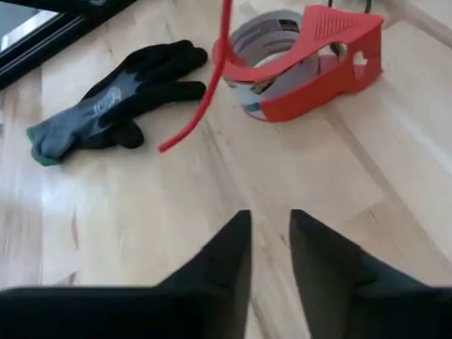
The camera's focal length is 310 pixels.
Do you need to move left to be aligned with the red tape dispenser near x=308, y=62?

Nope.

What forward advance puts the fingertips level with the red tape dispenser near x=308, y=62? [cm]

14.8 cm.

